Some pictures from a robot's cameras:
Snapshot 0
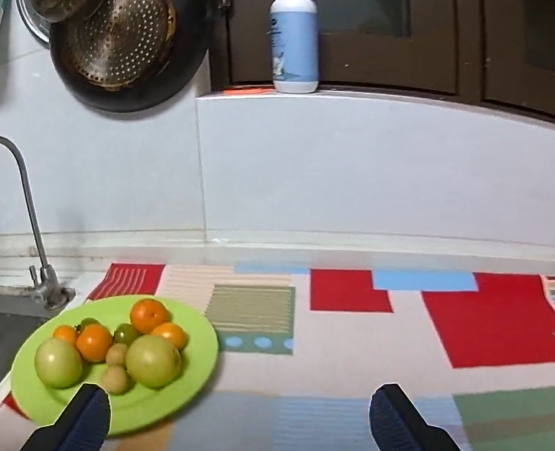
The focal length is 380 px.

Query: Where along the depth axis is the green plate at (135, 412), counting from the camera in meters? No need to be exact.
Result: about 0.28 meters
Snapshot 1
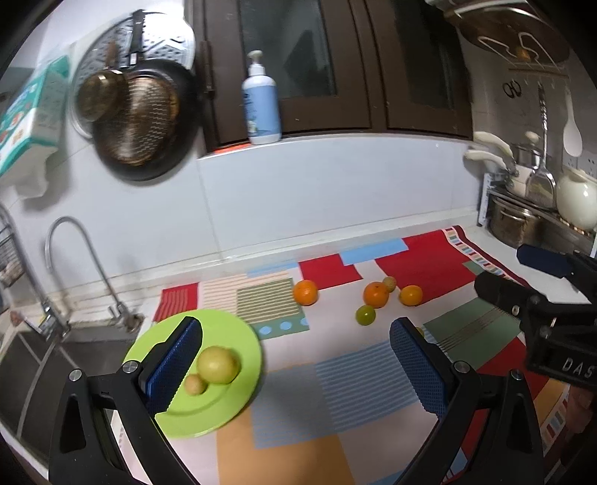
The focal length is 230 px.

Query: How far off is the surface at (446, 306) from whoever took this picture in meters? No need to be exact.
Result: about 0.31 meters
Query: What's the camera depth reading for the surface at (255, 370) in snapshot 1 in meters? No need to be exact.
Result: about 0.24 meters
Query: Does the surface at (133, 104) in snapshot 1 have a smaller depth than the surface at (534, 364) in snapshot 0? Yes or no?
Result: yes
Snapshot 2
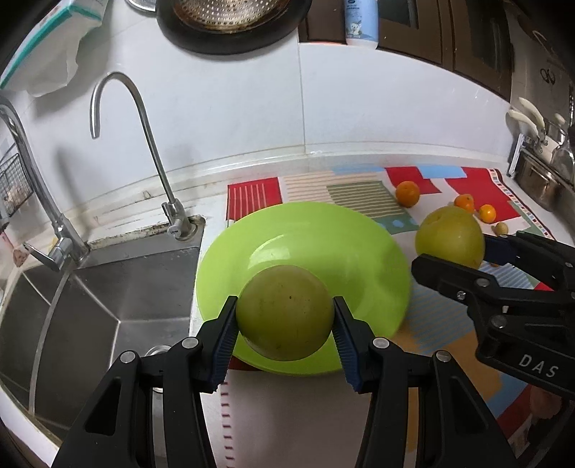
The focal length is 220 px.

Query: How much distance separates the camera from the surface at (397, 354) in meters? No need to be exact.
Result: about 0.07 meters
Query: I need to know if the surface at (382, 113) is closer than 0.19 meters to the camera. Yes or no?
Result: no
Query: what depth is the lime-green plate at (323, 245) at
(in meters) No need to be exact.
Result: about 0.26 meters
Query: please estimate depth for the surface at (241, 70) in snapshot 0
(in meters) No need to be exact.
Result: about 0.53 meters
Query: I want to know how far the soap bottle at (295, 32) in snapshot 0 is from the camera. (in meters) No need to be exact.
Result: about 0.44 meters
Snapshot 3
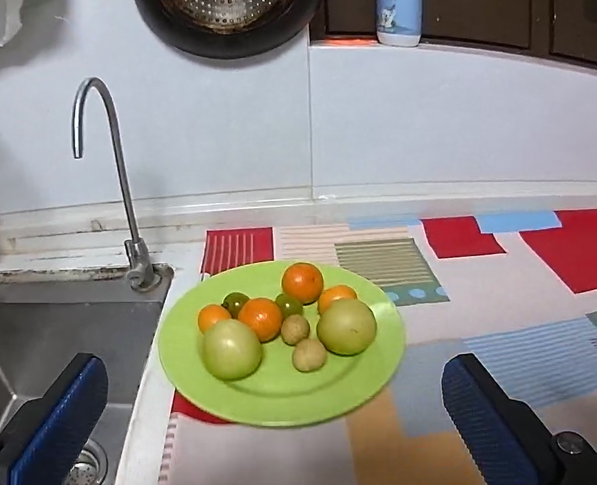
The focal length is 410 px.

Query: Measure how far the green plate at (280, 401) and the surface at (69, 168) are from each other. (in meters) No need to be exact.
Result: about 0.43 meters
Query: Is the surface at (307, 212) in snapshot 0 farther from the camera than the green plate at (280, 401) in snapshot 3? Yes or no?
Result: yes
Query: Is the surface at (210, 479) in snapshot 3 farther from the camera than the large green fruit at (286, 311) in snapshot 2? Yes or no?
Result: yes
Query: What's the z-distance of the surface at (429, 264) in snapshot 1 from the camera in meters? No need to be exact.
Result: about 0.41 meters
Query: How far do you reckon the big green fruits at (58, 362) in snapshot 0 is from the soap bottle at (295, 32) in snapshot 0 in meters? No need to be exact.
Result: about 0.46 meters
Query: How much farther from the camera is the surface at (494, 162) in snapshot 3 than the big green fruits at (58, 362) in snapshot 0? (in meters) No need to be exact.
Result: 0.26 meters
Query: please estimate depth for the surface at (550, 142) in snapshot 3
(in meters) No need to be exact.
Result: about 0.54 meters
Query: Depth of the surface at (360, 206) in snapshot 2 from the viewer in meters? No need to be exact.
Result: about 0.32 meters
